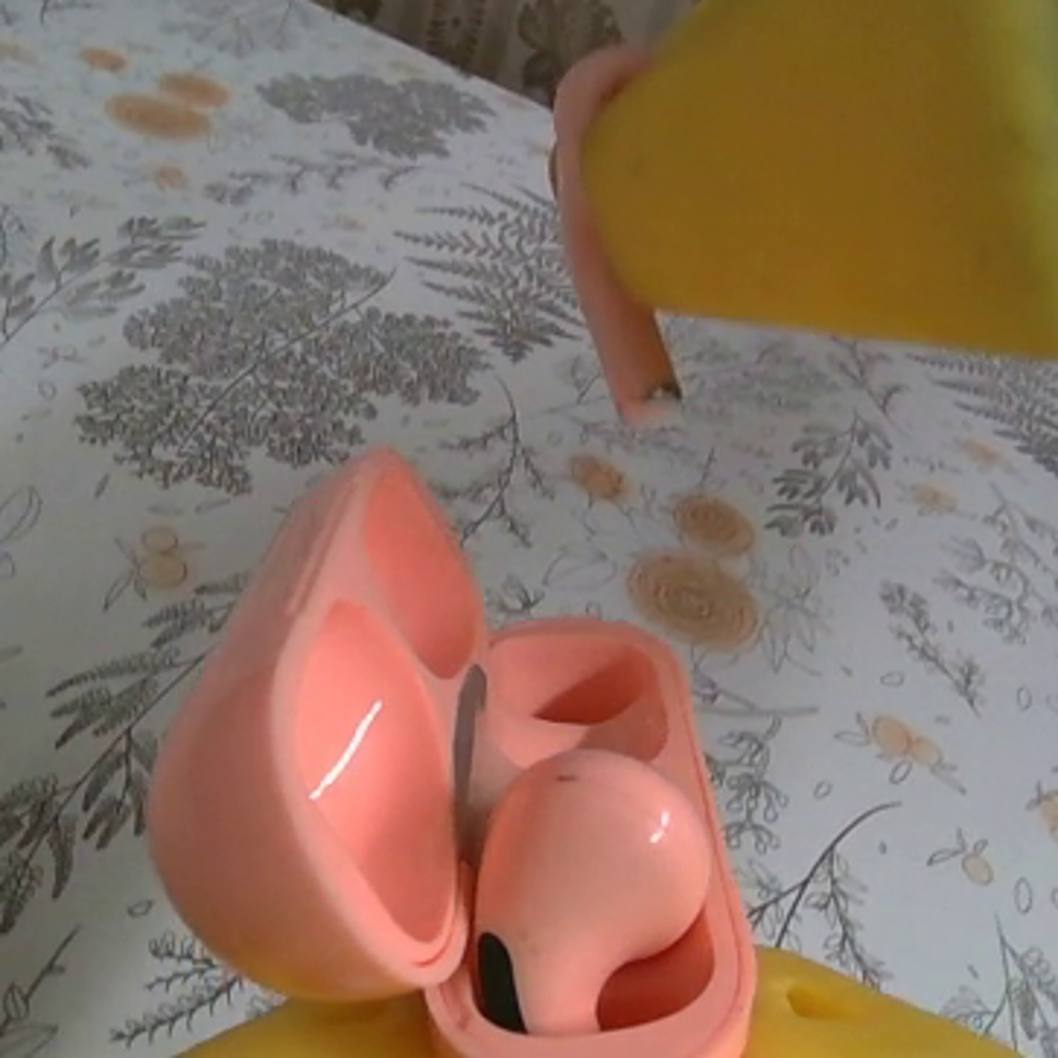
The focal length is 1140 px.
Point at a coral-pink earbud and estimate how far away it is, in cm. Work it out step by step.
Pixel: (596, 846)
Endpoints: (476, 891), (706, 891)
Size in pixels = 706 - 476 = 230 px
Physical size ≈ 1.4 cm
Depth = focal length × physical size / size in pixels = 1140 × 1.4 / 230 = 6.9 cm
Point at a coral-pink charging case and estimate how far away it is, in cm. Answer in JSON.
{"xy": [304, 788], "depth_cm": 5.9}
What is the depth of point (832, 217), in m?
0.076
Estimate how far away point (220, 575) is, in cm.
27.1
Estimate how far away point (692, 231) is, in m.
0.083
